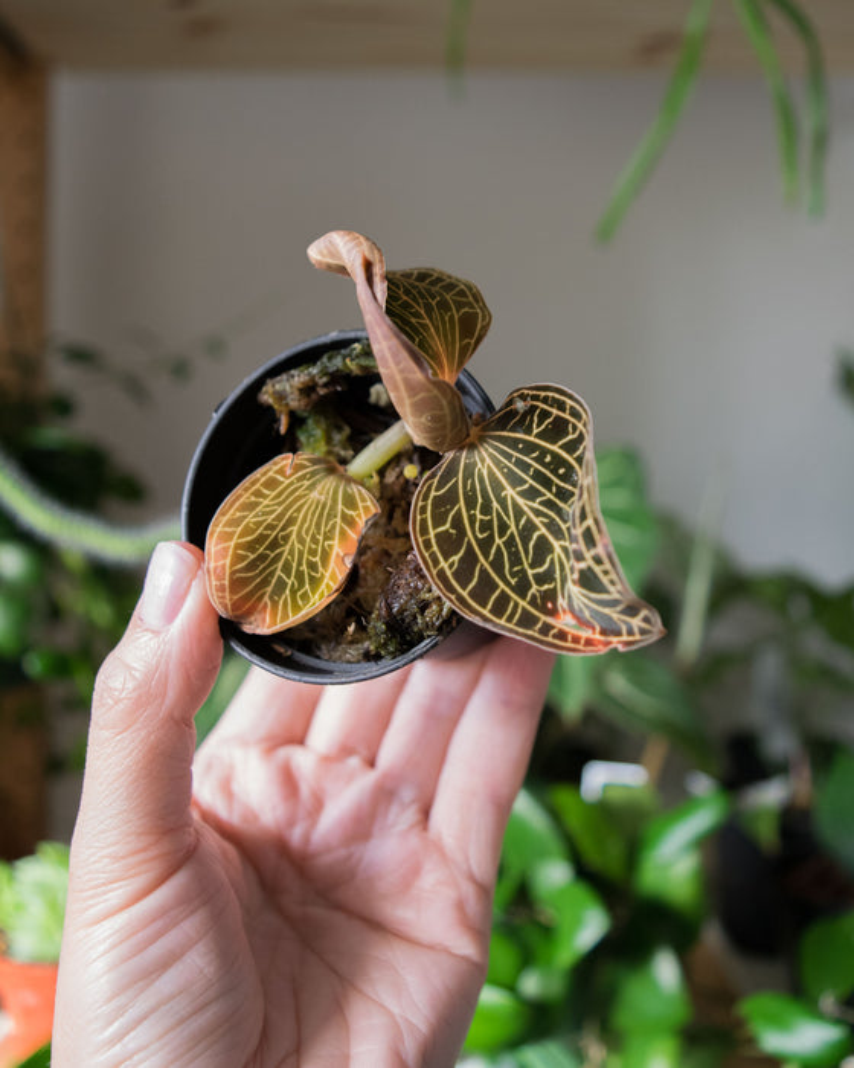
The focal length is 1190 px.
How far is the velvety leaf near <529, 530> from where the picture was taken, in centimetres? 19.7
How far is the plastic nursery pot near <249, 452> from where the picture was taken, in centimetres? 23.4
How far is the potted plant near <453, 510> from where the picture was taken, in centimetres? 20.0
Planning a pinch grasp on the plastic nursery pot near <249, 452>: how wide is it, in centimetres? 6.0
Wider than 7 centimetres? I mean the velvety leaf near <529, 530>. no
